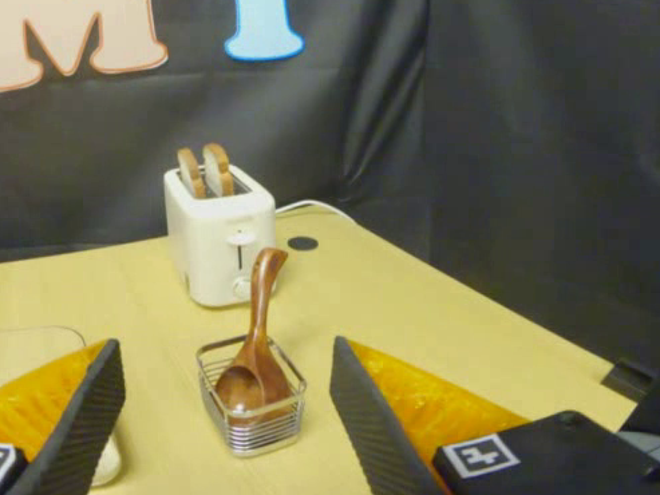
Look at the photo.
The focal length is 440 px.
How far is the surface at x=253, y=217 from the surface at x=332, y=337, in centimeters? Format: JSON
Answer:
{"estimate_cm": 9.6}
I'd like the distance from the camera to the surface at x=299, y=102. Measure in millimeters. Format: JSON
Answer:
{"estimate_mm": 394}
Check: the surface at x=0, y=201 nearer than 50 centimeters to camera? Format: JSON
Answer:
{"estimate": true}
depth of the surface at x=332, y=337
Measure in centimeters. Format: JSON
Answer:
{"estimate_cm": 25.9}
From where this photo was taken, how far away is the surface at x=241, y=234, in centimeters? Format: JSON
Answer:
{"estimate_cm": 24.4}
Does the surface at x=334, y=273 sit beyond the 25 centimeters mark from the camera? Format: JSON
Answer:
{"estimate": true}
